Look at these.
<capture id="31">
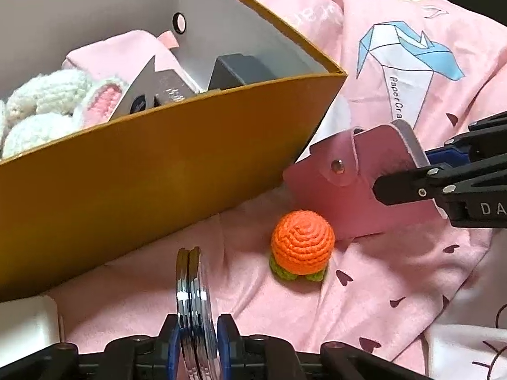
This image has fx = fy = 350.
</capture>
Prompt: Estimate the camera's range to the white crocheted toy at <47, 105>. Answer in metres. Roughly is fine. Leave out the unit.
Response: 0.18

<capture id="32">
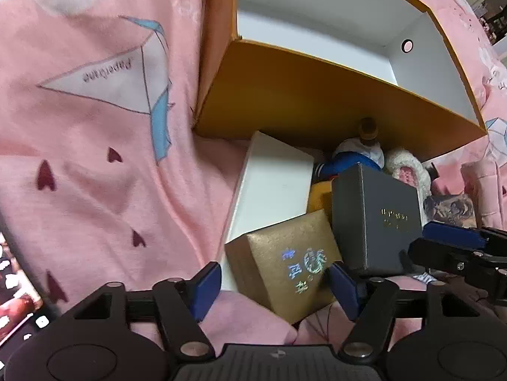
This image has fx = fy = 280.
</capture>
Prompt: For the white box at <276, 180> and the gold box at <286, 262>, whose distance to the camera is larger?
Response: white box

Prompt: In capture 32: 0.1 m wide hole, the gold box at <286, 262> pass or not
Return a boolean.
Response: True

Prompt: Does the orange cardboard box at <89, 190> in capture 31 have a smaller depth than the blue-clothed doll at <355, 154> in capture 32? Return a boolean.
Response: True

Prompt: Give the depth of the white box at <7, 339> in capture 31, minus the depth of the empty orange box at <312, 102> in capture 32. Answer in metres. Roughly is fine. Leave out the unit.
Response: -0.04

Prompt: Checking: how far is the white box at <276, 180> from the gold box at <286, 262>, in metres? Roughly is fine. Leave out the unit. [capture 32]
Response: 0.09

